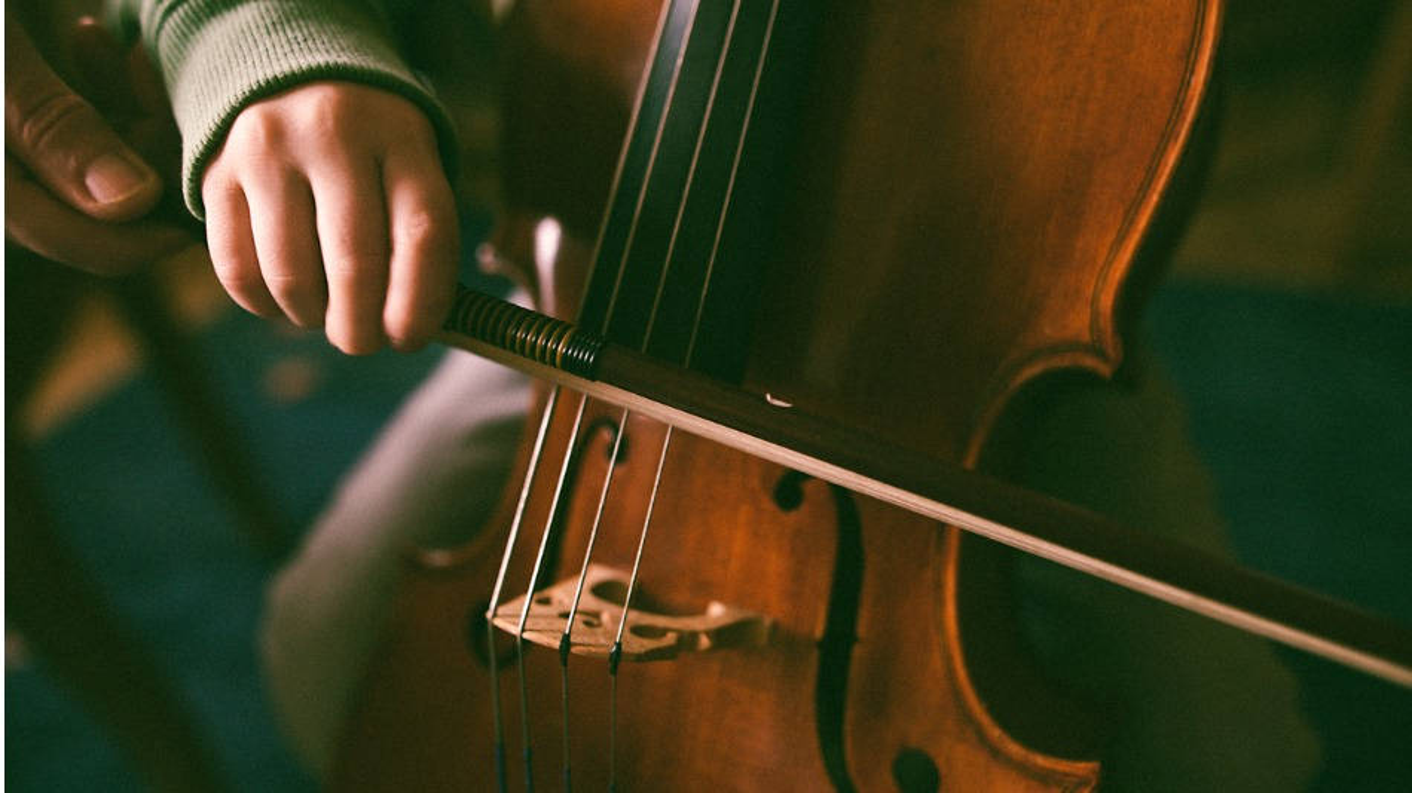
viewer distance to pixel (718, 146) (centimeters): 31.3
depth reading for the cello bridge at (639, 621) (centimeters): 28.9
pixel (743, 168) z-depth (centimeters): 31.3
